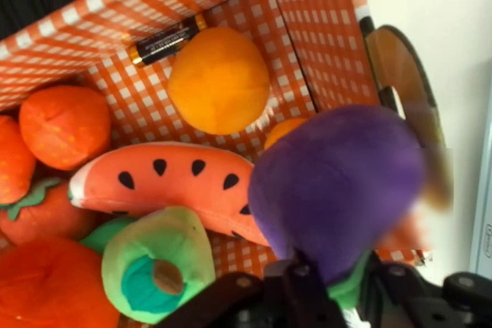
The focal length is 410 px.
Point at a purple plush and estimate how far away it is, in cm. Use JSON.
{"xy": [339, 175], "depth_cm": 13.2}
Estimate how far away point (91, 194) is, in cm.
23.6
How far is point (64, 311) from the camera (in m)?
0.214
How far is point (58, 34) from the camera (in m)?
0.159
